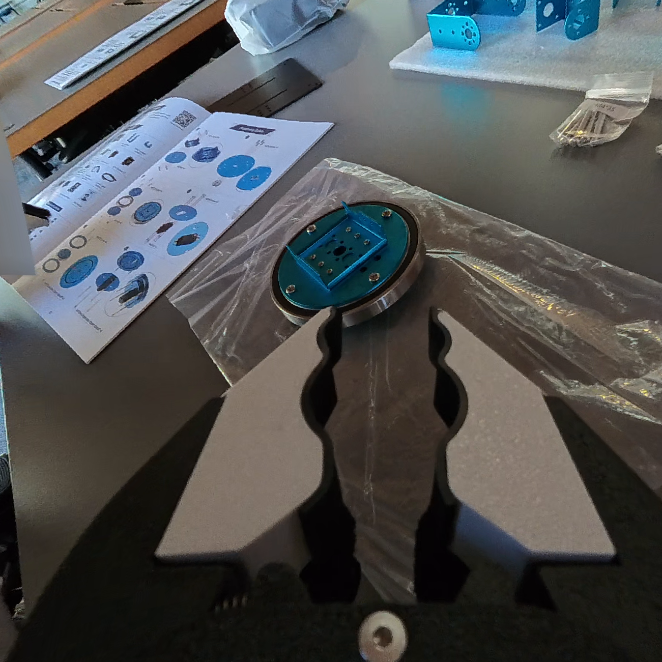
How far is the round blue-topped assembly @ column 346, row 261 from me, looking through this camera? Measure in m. 0.235 m.
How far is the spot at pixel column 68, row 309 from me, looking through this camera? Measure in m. 0.382 m.
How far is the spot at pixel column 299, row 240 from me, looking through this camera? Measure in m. 0.267 m.
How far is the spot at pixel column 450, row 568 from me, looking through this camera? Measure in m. 0.135 m.
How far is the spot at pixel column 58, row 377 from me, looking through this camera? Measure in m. 0.326 m.
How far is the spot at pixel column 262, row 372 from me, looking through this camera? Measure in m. 0.105 m.
